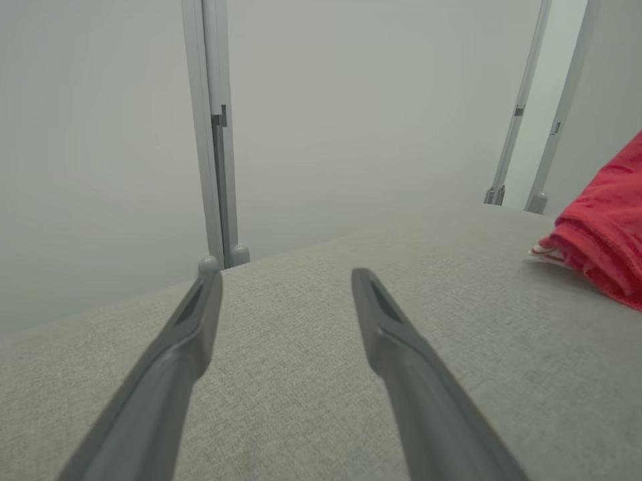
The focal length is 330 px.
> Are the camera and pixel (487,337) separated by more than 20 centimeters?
yes
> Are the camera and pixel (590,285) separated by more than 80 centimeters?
no
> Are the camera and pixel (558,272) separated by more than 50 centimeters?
no
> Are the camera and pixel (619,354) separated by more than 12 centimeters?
yes
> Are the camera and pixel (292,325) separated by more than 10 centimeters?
yes
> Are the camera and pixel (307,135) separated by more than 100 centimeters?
no
